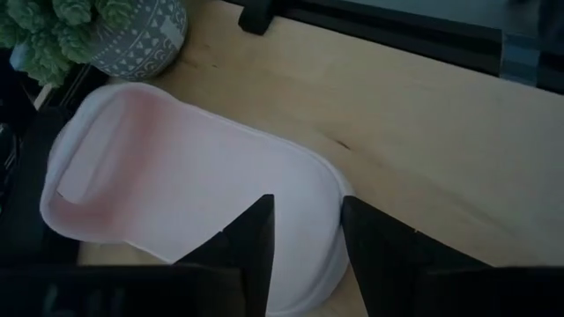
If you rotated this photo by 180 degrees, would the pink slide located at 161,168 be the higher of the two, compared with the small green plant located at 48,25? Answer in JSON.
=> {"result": "yes"}
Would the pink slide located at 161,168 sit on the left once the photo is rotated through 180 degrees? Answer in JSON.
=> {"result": "no"}
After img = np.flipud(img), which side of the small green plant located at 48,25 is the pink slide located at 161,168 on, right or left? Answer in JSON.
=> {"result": "right"}
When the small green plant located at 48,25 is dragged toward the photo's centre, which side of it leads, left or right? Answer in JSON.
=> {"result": "right"}
